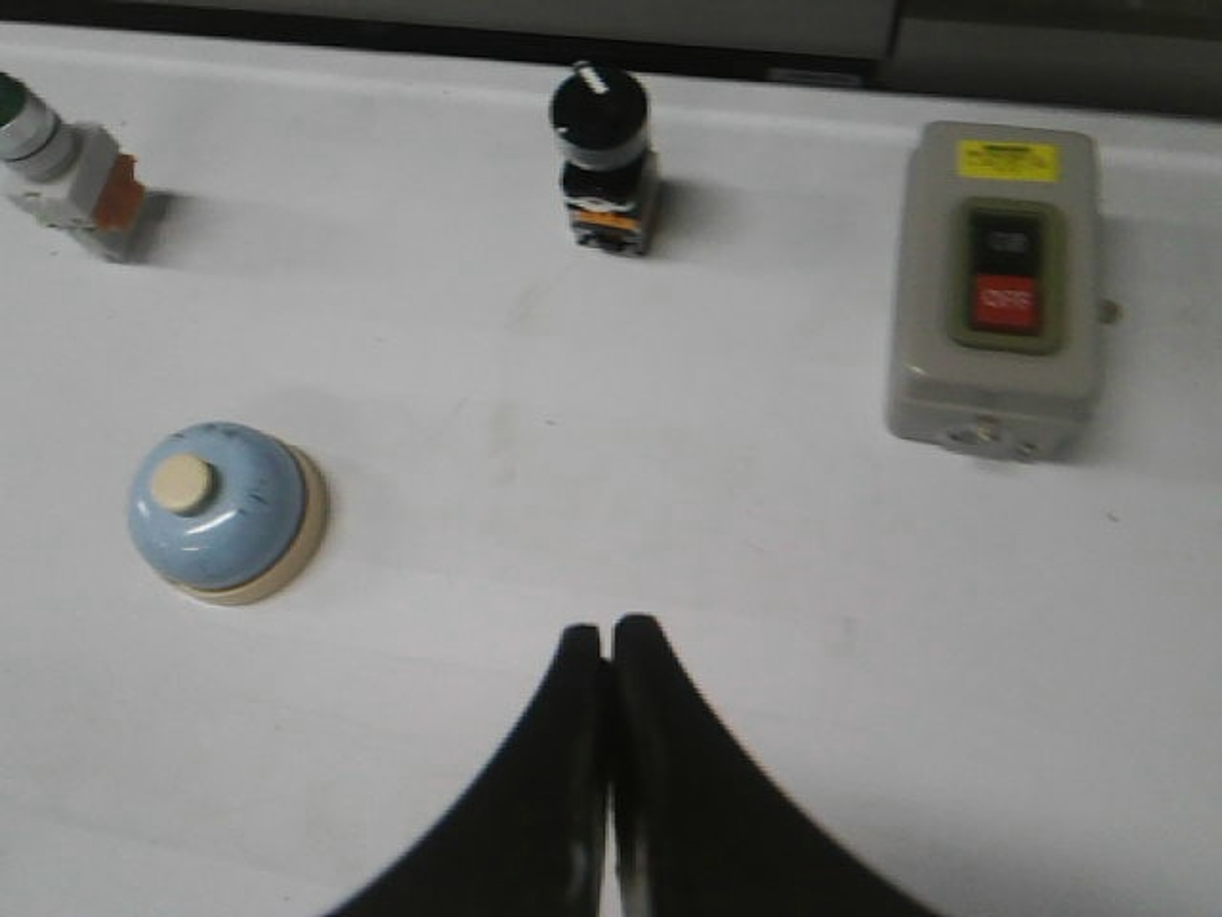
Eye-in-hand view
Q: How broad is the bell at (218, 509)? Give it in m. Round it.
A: about 0.06 metres
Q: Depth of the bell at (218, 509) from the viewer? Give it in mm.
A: about 313 millimetres
